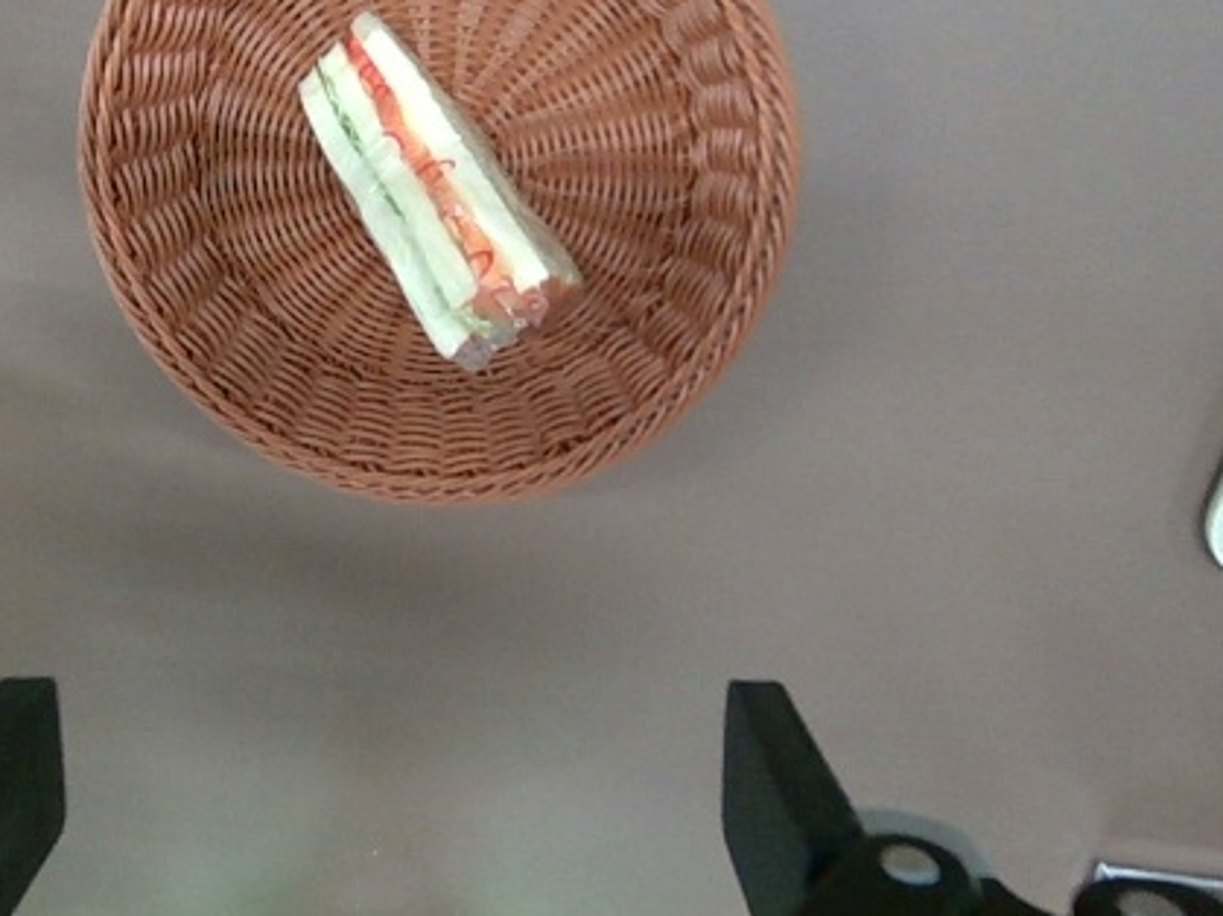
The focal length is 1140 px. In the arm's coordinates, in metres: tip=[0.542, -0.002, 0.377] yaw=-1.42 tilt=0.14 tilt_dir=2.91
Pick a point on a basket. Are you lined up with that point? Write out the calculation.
Basket: pixel (640, 71)
Where the gripper would land: (485, 274)
Error right in the picture ≈ 0.062 m
Error up in the picture ≈ 0.063 m
Picture right, in the arm's axes = (cos(yaw), sin(yaw)) = (cos(-1.42), sin(-1.42)) = (0.150, -0.989)
Picture up, in the arm's axes = (-sin(yaw), cos(yaw)) = (0.989, 0.150)
Move = error right × picture right + error up × picture up = 0.062 × (0.150, -0.989) + 0.063 × (0.989, 0.150) = (0.072, -0.052) m
Target = tip + move = (0.542, -0.002) + (0.072, -0.052) = (0.614, -0.054) m
Distance to move = √(0.072² + (-0.052)²) = 0.089 m
Lined up (within 0.02 m)? 0.089 ≥ 0.02, so no
